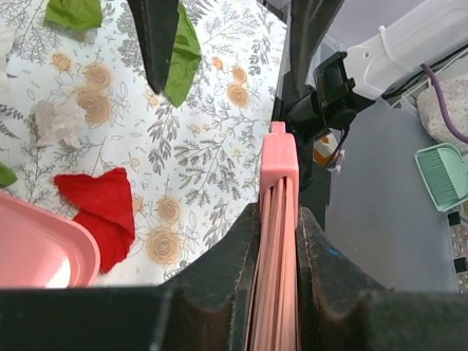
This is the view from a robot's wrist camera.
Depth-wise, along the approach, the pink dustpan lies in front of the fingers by 3 inches.
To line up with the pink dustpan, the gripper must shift left.
